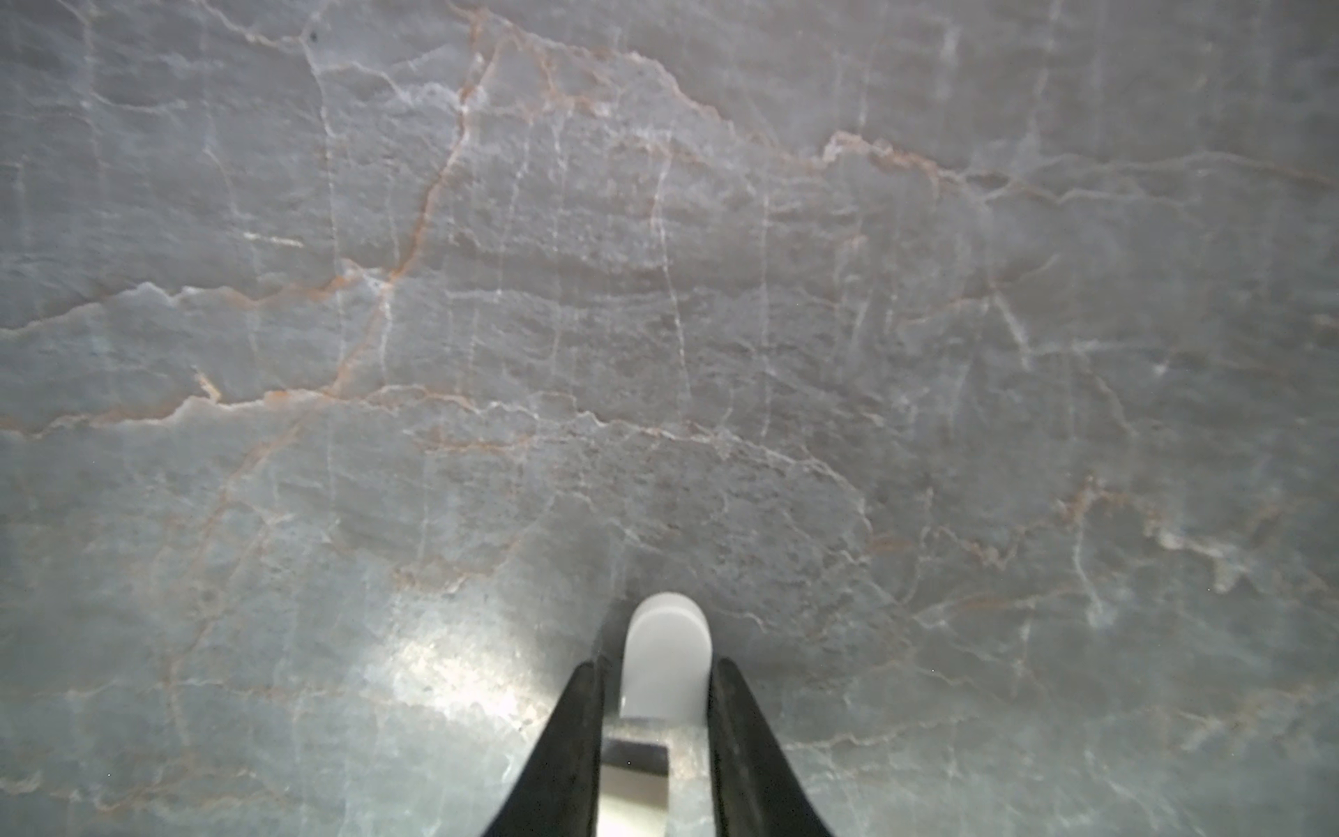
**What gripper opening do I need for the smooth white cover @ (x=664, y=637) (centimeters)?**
I'd put it at 1.7 centimeters.

